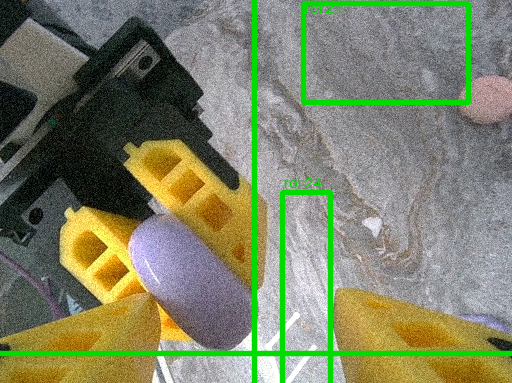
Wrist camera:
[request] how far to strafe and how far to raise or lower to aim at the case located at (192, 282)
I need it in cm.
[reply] left: 1.4 cm; up: 1.2 cm
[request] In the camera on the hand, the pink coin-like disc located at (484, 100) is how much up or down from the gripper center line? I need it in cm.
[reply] up: 0.5 cm
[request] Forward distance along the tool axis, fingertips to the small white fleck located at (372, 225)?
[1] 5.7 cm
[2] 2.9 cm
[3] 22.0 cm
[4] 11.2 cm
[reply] [3]
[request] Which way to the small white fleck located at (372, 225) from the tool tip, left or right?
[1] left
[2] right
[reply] [2]
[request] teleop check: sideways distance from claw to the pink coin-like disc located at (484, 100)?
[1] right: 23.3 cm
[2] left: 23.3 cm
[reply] [1]
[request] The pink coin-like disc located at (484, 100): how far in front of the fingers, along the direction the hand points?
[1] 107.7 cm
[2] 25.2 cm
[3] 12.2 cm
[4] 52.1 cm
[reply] [2]
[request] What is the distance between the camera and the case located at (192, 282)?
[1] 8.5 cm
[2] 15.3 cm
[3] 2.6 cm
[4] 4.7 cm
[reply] [1]
